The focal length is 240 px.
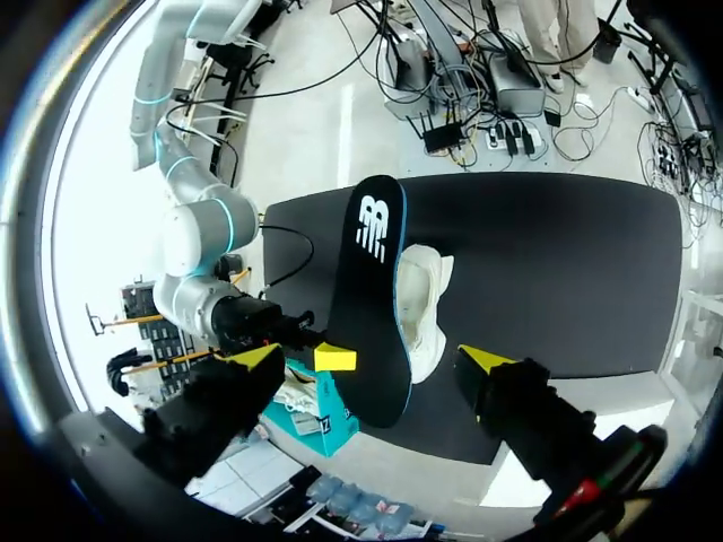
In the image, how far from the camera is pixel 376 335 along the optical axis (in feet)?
0.678

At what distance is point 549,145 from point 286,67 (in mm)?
2646

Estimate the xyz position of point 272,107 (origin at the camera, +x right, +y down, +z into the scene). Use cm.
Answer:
(-101.4, -162.5, 194.7)

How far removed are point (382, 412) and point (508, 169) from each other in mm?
1085

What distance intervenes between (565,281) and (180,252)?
627 mm

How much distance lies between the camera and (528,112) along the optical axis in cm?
74.8

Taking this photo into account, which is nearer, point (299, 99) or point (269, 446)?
point (299, 99)

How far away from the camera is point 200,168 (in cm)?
35.5

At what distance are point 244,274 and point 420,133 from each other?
6.631 ft

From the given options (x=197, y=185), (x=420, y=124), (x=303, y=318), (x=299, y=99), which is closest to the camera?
(x=303, y=318)

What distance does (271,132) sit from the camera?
1939mm

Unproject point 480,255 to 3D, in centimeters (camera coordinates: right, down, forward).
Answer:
(20.7, -1.4, 41.1)

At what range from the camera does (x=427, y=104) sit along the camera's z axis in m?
0.913

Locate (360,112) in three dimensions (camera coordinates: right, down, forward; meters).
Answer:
(-0.062, -1.042, 1.405)

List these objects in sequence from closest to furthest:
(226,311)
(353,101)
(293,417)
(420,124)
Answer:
1. (226,311)
2. (293,417)
3. (420,124)
4. (353,101)

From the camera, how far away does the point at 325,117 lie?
1.572 m

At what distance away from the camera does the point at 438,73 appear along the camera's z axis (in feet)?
2.558

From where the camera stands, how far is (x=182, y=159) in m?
0.333

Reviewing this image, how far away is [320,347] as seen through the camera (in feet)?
0.706

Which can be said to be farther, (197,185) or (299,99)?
(299,99)

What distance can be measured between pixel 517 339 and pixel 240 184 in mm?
2736

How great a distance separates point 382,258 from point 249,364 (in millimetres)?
142

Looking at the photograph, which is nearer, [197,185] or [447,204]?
[197,185]
